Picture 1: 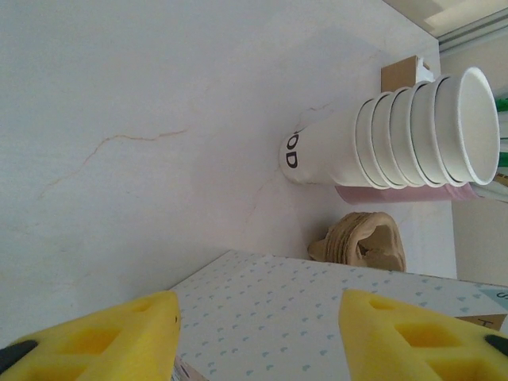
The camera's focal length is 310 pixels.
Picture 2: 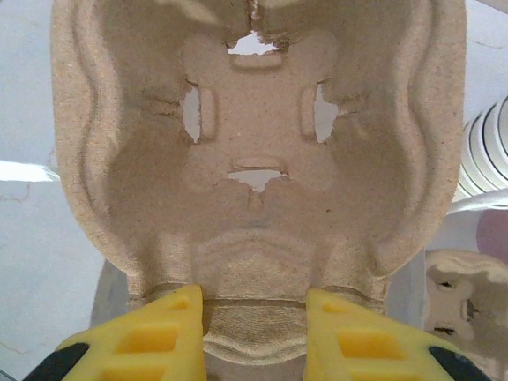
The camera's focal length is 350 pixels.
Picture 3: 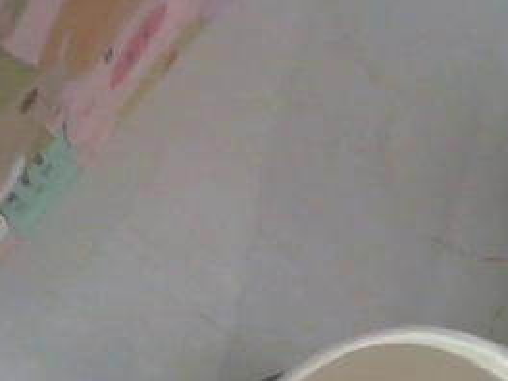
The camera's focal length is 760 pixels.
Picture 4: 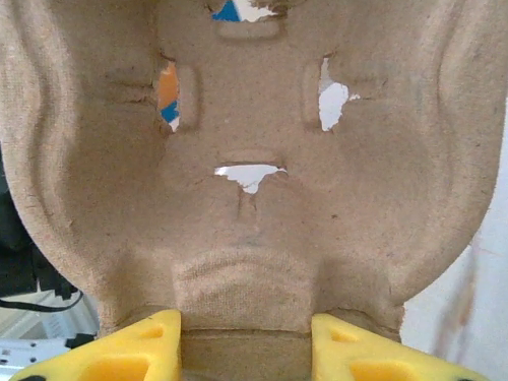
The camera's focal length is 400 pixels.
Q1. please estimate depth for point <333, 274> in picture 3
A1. 26.3 cm.

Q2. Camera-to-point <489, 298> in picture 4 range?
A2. 49.2 cm.

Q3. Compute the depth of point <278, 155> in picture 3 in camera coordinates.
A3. 26.8 cm.

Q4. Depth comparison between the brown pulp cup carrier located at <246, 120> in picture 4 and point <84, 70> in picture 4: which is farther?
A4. The brown pulp cup carrier located at <246, 120> in picture 4.

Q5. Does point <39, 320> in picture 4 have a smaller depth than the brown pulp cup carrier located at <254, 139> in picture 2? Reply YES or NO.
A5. NO.

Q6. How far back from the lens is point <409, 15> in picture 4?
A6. 8.8 cm.

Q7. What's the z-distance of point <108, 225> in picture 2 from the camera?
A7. 9.2 cm.

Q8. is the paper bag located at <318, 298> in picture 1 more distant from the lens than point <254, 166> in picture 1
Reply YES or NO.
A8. NO.

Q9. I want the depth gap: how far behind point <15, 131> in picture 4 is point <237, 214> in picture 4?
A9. 2.2 cm.

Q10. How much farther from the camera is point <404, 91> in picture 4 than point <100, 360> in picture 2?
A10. 3.1 cm.

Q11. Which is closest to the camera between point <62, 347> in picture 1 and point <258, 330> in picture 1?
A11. Point <62, 347> in picture 1.

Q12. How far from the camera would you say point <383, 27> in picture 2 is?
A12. 9.4 cm.

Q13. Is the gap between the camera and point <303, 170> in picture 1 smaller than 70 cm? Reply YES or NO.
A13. YES.

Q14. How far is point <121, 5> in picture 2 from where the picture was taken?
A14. 9.0 cm.

